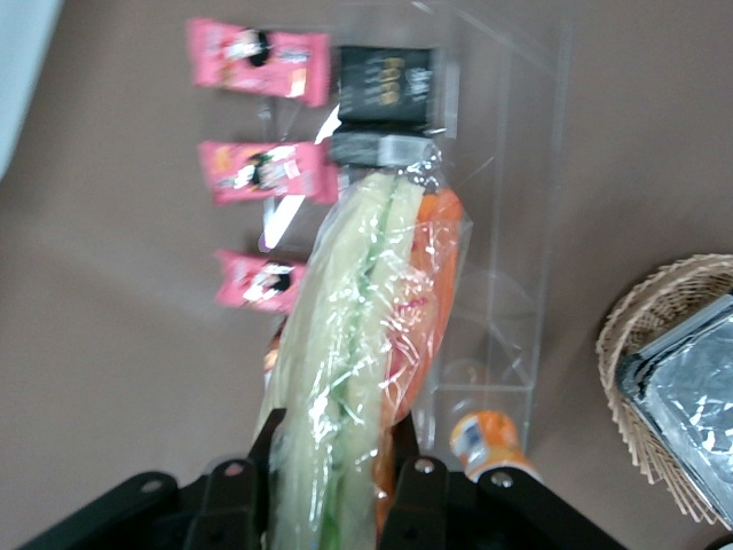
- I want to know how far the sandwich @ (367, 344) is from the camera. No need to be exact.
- roughly 0.14 meters
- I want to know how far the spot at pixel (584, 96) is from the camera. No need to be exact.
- roughly 0.42 meters
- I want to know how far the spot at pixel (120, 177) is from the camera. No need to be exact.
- roughly 0.47 meters
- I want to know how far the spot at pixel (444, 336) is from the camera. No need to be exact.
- roughly 0.49 meters
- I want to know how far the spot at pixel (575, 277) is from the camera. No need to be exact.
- roughly 0.47 meters
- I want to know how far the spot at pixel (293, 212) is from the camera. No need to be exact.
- roughly 0.47 meters
